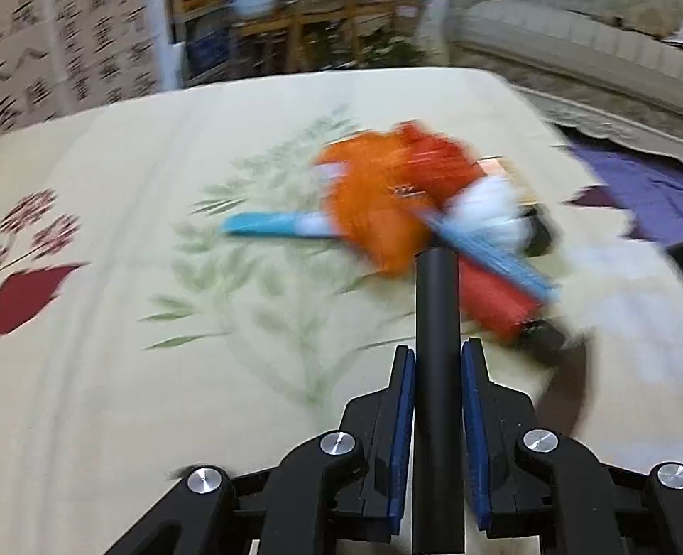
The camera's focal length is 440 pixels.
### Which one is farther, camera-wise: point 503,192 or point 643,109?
Point 643,109.

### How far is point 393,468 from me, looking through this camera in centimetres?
7.8 cm.

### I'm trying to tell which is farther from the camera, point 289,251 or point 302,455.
Point 289,251.

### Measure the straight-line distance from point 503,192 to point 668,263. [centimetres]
12.1 cm.

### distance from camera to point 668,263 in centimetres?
20.8 cm.

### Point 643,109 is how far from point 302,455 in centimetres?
174.2 cm.

